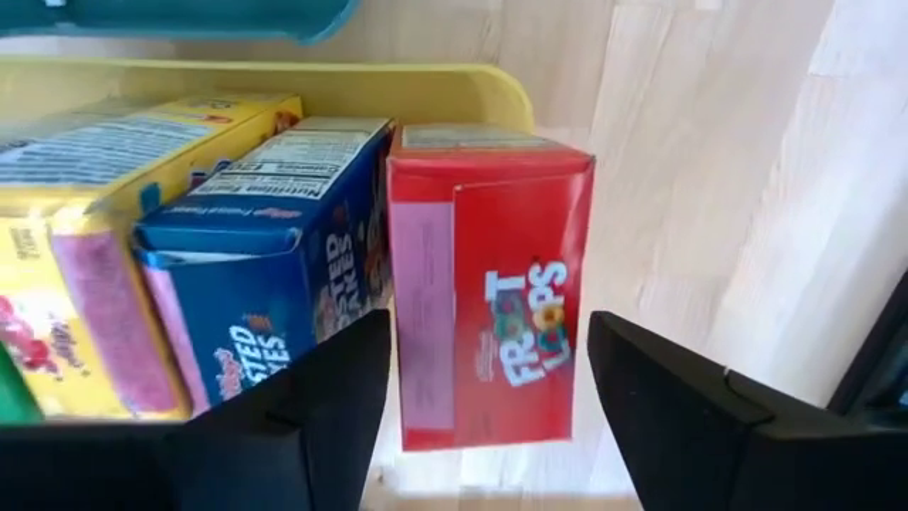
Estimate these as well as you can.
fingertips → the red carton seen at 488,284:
1.4 centimeters
